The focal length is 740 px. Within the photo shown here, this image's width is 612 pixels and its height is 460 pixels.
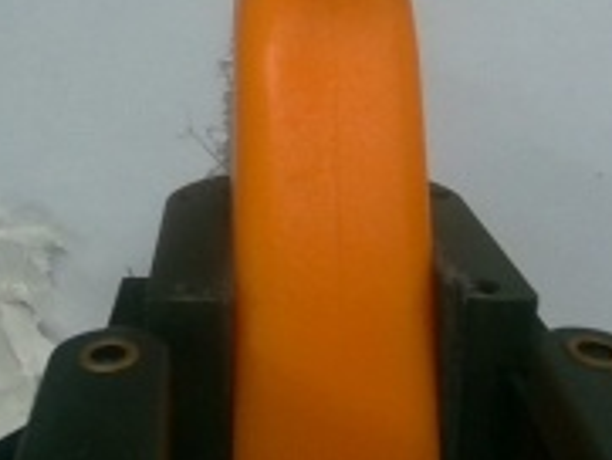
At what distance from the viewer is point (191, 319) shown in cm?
7.7

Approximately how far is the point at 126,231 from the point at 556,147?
140 millimetres

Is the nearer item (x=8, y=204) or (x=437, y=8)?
(x=8, y=204)

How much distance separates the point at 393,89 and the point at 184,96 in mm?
195

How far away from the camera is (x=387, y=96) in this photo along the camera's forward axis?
90mm

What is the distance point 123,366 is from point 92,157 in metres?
0.206

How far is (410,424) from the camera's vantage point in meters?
0.080

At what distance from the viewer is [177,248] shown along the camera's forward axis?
0.288 feet

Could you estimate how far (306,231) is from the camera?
0.084 meters

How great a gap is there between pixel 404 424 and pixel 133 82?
0.230 metres

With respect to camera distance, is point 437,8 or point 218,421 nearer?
point 218,421

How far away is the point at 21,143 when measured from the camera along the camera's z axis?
0.896 ft

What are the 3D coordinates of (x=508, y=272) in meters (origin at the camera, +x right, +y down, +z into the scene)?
(0.022, 0.005, 0.084)

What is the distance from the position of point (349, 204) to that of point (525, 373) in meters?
0.026

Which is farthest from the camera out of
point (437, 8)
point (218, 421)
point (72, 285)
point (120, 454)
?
point (437, 8)

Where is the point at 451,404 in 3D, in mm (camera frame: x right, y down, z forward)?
(16, 19, 82)

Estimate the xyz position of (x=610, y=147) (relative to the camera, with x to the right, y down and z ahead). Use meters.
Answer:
(0.093, -0.026, 0.233)

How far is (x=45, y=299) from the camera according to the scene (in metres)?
0.222

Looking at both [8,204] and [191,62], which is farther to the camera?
[191,62]

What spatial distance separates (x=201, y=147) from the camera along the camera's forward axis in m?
0.258

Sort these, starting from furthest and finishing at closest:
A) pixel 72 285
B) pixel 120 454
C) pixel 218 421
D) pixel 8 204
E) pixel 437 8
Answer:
pixel 437 8 → pixel 8 204 → pixel 72 285 → pixel 218 421 → pixel 120 454

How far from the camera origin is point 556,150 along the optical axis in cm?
23.6

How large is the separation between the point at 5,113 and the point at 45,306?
0.102m
